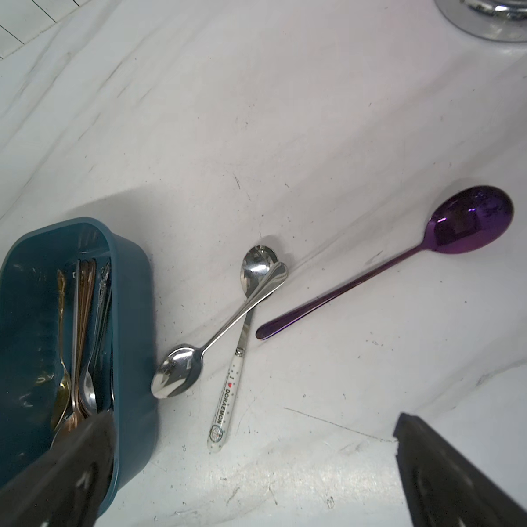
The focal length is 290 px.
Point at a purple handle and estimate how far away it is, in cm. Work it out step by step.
Position in the image: (283, 321)
Opposite edges: (256, 336), (408, 249)
Span in the image = √((408 - 256)² + (336 - 249)²) = 175 px
Physical span ≈ 14.5 cm
Depth = focal length · physical span / span in the image = 290 · 14.5 / 175 = 24.0 cm
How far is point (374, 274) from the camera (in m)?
0.238
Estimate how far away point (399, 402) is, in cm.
22.3
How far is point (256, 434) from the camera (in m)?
0.258
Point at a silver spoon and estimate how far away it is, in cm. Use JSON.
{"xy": [178, 372], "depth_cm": 27.2}
